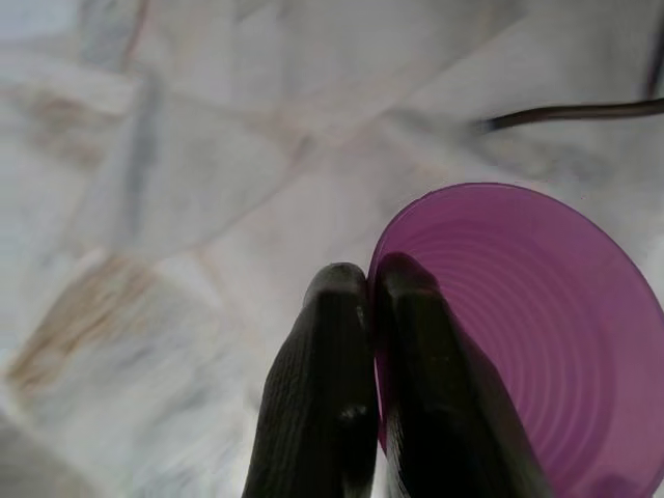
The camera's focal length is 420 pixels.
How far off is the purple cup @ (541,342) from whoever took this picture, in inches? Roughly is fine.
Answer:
5
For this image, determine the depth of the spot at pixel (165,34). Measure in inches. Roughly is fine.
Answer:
33
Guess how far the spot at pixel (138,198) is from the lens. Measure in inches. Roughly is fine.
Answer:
31
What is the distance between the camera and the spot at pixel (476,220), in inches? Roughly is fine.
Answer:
5
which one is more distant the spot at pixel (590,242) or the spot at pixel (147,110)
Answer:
spot at pixel (147,110)
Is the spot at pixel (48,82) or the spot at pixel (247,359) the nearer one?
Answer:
spot at pixel (247,359)
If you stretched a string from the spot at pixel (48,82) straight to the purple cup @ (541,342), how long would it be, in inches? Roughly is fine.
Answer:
41
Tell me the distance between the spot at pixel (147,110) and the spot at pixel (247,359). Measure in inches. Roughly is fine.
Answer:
21
